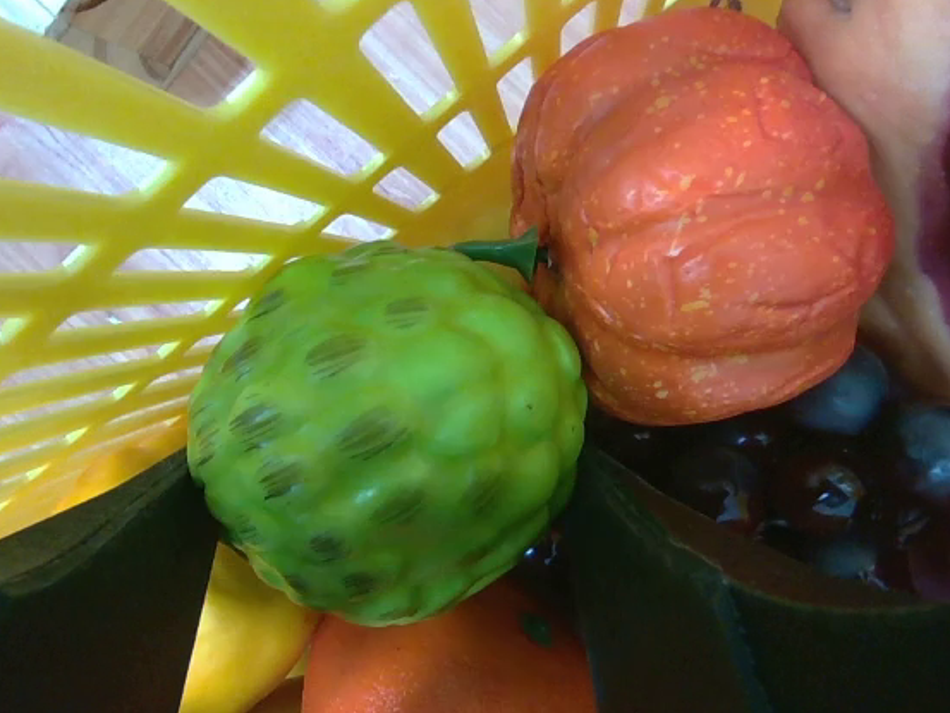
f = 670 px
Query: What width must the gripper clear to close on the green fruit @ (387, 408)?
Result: 6.4 centimetres
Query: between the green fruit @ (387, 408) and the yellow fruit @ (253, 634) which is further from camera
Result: the yellow fruit
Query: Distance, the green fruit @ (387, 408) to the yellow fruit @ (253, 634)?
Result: 8.0 centimetres
